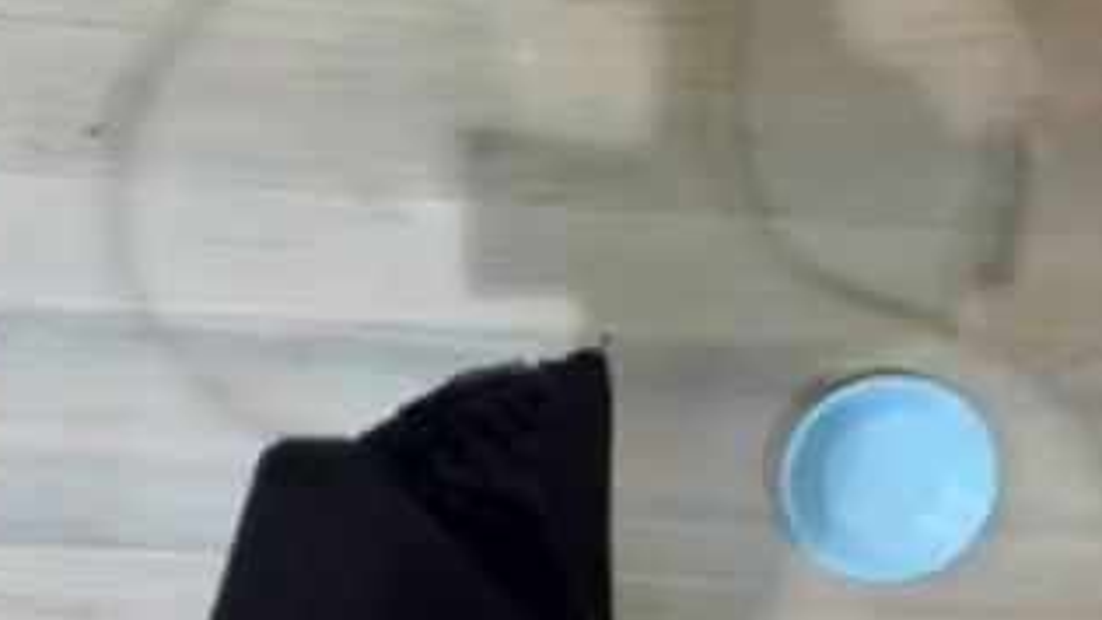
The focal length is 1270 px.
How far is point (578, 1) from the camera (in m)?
0.434
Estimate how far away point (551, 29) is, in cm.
43.6
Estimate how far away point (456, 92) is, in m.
0.439
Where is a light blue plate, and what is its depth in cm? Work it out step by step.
Location: (890, 467)
Endpoints: (781, 478), (998, 478)
Size in the image = 998 - 781 = 217 px
Real size ≈ 8.0 cm
Distance = focal length · real size / size in the image = 1270 · 8.0 / 217 = 46.8 cm
